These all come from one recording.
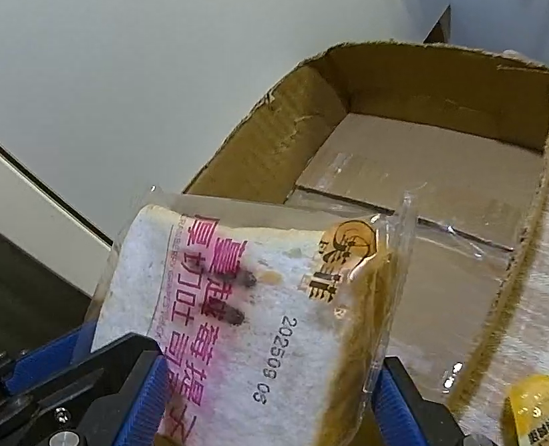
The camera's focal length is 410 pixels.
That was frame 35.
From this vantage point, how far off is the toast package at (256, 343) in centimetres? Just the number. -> 11.0
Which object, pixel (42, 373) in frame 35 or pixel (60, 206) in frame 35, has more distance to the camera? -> pixel (60, 206) in frame 35
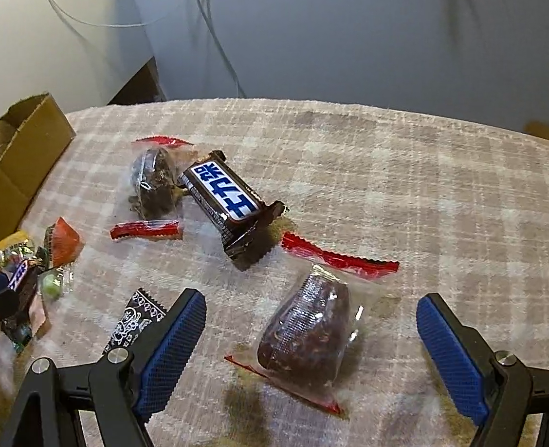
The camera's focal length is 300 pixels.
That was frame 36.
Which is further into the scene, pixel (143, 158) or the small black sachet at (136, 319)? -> pixel (143, 158)
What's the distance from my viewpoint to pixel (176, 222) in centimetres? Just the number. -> 18.5
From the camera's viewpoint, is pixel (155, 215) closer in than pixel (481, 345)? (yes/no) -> No.
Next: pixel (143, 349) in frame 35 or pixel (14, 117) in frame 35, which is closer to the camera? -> pixel (143, 349) in frame 35
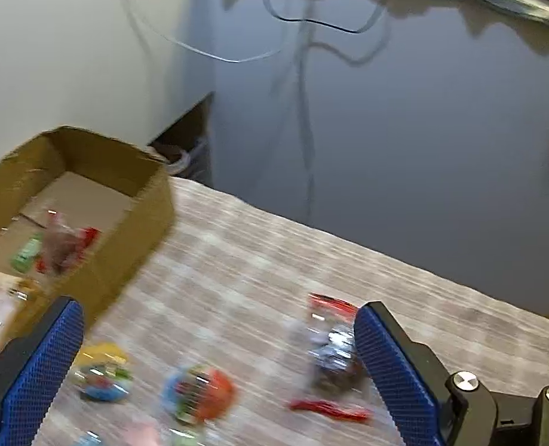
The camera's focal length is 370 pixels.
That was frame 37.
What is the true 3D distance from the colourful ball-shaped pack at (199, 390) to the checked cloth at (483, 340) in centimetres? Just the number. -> 22.3
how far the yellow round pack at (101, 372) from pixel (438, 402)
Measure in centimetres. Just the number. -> 21.4
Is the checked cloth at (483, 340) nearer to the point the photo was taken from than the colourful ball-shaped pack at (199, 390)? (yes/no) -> No.
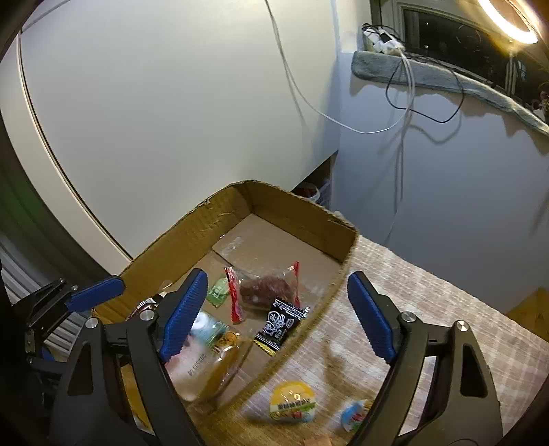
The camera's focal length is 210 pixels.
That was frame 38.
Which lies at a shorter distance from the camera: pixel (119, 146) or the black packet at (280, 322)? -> black packet at (280, 322)
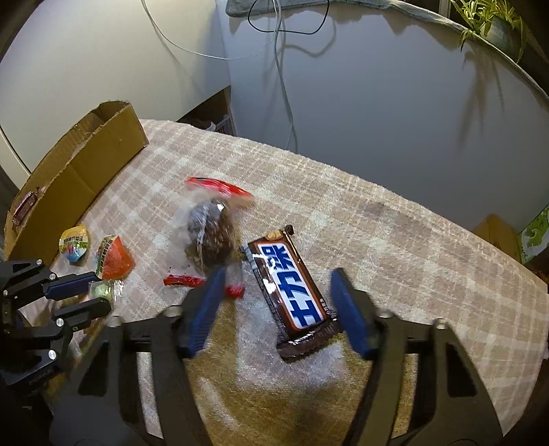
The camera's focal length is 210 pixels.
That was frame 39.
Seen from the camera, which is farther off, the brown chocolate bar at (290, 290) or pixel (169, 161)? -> pixel (169, 161)
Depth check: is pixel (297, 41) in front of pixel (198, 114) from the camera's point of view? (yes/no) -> Yes.
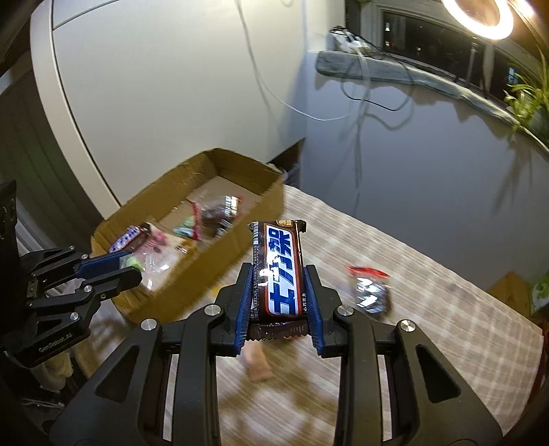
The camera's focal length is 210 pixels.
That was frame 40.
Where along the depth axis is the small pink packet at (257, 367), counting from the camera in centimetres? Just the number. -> 17.3
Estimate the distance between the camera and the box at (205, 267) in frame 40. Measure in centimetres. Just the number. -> 21.5
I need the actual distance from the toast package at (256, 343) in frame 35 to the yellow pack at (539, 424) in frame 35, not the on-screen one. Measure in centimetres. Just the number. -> 12.2
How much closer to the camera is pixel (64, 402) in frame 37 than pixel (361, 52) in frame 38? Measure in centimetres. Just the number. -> 17.6
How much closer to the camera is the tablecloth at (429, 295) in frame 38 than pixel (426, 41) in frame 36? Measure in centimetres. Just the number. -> 27.5
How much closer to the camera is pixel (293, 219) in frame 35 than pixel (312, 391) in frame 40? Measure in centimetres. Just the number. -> 3.2
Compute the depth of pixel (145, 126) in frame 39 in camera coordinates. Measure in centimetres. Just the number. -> 25.6
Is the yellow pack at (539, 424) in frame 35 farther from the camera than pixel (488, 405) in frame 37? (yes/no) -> Yes.
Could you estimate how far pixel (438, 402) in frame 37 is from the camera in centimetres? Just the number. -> 7.0
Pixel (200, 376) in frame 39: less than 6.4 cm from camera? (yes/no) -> No.
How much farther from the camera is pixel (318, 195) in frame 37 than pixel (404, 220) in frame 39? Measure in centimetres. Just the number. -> 68.1
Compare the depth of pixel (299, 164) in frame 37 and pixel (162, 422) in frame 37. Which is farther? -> pixel (299, 164) in frame 37
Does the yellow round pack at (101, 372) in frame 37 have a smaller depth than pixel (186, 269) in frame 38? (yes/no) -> Yes.
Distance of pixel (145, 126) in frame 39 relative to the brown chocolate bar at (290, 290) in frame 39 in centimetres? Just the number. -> 30.9
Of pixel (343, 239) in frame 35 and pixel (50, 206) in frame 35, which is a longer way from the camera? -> pixel (50, 206) in frame 35
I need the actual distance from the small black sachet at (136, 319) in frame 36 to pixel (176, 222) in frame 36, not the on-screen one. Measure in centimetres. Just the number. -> 6.6
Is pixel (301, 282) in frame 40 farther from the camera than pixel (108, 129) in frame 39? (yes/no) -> No.
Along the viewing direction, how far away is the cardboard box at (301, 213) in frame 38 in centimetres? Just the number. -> 23.4
